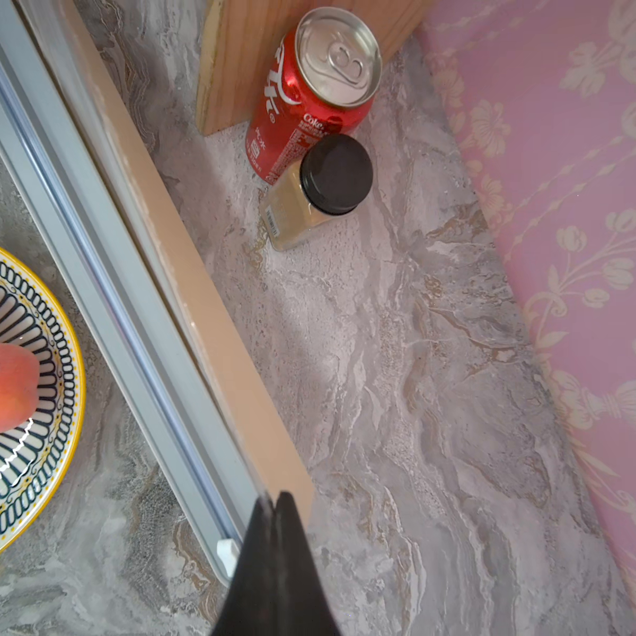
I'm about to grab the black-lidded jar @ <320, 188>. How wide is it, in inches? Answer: 1.7 in.
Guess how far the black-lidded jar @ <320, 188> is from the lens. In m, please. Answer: 0.206 m.
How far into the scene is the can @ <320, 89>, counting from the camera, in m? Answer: 0.201 m.
